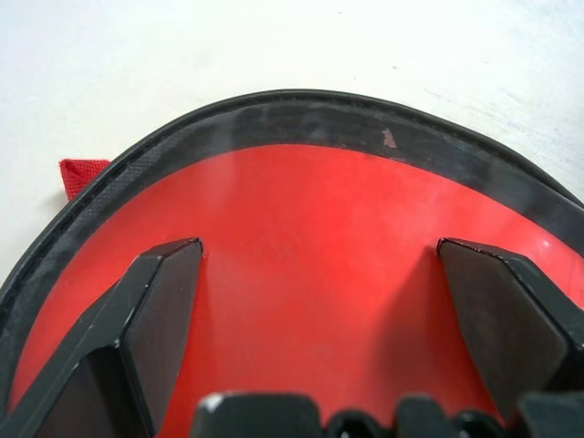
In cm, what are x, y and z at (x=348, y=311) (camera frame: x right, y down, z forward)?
(1.5, 2.5, 9.8)

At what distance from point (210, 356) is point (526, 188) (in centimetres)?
11.4

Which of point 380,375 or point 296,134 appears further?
point 296,134

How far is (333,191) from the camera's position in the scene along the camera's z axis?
11.8 centimetres

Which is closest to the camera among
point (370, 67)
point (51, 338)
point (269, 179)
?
point (51, 338)

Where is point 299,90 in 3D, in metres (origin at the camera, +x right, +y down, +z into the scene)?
(0.003, -0.049, 0.135)

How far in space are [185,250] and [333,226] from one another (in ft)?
0.15

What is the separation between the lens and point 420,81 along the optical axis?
0.16m

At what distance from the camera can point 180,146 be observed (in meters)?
0.12

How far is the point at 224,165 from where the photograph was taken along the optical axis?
12.0 centimetres

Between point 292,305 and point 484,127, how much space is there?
11.3 centimetres

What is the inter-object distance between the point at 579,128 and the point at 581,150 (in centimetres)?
1.2

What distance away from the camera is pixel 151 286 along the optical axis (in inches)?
2.70

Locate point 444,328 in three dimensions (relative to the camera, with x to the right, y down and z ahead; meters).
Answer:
(0.040, 0.029, 0.095)

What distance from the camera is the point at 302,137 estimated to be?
128 mm

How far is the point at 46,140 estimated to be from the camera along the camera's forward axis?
13.6 cm

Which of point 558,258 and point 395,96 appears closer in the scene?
point 558,258

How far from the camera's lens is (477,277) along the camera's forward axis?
86 mm

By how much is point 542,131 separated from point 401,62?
67 mm

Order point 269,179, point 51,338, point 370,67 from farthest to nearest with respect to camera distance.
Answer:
point 370,67 > point 269,179 > point 51,338

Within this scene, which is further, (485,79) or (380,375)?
(485,79)

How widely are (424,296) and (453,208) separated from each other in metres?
0.03

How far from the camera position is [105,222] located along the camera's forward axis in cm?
10.6
